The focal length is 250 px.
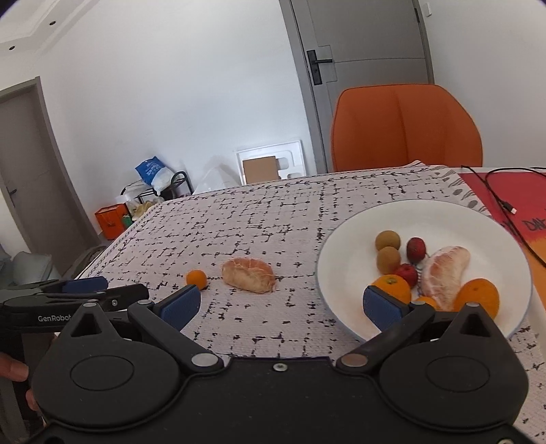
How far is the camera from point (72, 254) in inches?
78.89

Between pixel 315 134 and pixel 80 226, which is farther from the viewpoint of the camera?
pixel 80 226

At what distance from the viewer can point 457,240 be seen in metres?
0.228

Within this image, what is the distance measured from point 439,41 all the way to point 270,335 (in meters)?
1.634

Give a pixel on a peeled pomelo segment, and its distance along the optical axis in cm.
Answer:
(248, 275), 26.9 cm

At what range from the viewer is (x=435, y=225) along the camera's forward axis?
25.0 cm

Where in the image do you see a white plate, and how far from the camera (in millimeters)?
(345,307), 189 millimeters

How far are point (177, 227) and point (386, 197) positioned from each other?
0.360 m

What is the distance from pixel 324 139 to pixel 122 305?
1605 mm

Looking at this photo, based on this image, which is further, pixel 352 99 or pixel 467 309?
pixel 352 99

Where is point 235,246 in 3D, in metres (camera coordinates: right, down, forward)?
(-0.060, 0.028, 0.339)

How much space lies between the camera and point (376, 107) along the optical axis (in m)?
0.640

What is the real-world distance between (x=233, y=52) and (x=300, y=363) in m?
1.789

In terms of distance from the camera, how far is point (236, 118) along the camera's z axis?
64.10 inches

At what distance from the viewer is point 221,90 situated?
1.532m

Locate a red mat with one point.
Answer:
(512, 198)

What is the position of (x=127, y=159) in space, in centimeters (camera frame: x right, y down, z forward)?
(-136.4, -58.7, 192.1)

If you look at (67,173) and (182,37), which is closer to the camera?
(182,37)

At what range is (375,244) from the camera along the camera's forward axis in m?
0.261

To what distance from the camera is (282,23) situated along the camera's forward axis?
4.025ft
